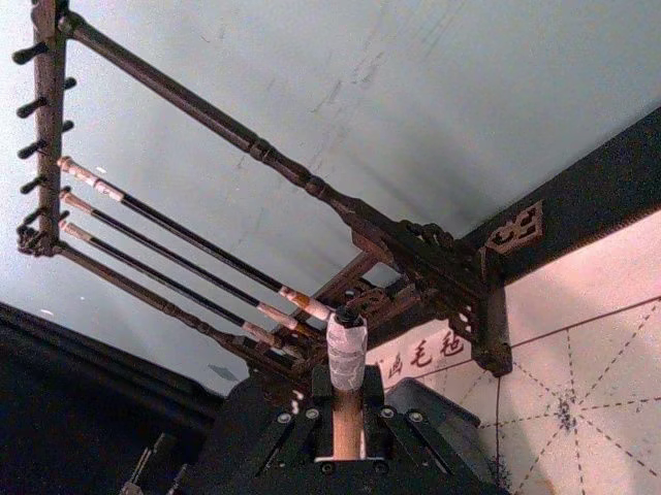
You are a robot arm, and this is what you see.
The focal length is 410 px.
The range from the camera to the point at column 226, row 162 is 42 cm.
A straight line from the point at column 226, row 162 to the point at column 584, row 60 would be 31 cm long.
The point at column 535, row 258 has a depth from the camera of 29 cm.
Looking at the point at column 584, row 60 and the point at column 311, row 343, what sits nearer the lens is the point at column 584, row 60.
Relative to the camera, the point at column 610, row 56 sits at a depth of 25 cm.
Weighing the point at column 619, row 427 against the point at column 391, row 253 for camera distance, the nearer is the point at column 619, row 427.
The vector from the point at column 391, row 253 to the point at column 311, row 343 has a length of 17 cm.
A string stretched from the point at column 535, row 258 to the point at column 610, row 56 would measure 14 cm.
